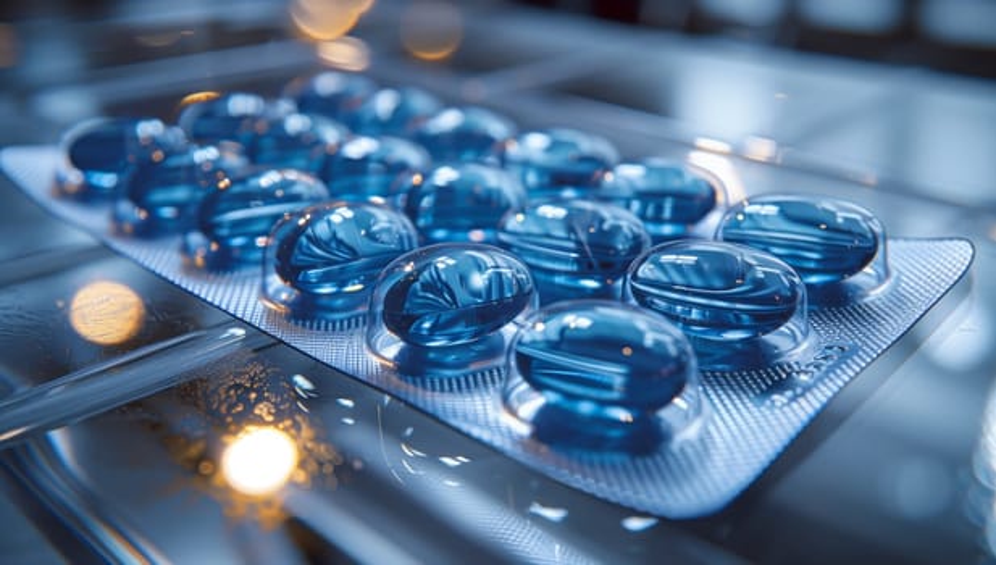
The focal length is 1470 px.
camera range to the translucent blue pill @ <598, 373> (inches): 4.0
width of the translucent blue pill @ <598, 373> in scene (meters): 0.013
